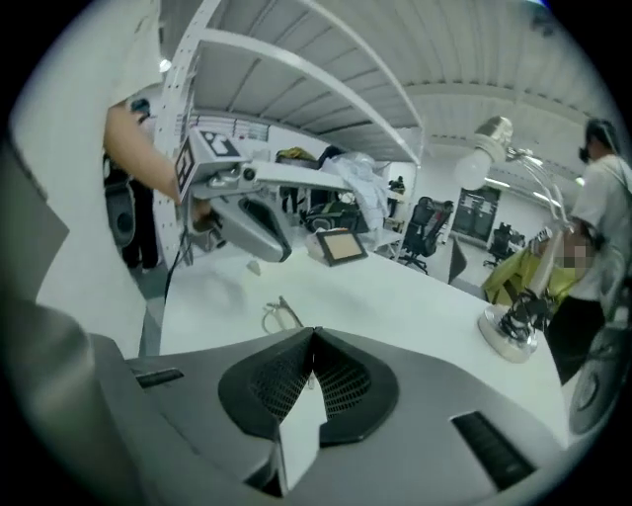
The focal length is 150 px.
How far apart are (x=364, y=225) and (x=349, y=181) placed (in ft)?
2.497

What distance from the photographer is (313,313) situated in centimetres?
24.5

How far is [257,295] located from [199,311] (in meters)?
0.108

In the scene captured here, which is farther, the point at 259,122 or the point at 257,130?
the point at 257,130

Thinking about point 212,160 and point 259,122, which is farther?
point 259,122

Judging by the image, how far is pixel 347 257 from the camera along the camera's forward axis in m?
0.432

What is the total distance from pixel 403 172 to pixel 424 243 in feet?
8.927

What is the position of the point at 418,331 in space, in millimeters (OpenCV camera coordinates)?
(175, 136, 209)

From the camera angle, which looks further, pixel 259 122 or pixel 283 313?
pixel 259 122

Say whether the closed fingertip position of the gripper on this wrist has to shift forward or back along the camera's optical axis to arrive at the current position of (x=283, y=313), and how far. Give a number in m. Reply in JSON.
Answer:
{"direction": "forward", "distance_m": 0.133}

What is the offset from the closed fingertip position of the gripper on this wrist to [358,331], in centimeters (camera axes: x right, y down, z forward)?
(7.4, 7.3, 10.8)

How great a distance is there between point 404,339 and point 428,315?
94 mm

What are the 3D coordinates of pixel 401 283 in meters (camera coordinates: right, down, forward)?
(0.220, 0.081, 0.351)

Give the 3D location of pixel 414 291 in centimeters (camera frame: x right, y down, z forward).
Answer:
(23.9, 9.5, 32.1)

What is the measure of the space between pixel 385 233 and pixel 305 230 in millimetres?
924

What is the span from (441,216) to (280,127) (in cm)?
215.3

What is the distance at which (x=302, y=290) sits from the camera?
0.303 meters

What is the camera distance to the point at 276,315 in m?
0.234

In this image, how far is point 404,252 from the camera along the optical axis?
2.346 m

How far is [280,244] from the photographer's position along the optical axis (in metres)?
0.154

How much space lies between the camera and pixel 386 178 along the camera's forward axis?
1.694 metres

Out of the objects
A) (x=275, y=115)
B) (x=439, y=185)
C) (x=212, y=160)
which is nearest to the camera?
(x=212, y=160)

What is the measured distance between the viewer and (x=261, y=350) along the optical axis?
0.067 m

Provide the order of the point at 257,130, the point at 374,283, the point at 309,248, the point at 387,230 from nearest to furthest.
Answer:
the point at 374,283
the point at 309,248
the point at 387,230
the point at 257,130

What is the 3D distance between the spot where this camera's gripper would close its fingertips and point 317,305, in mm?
165

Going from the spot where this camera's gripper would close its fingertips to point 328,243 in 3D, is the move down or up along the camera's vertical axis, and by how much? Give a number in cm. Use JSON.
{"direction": "up", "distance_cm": 7.8}

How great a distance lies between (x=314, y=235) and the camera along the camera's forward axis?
45.8 centimetres
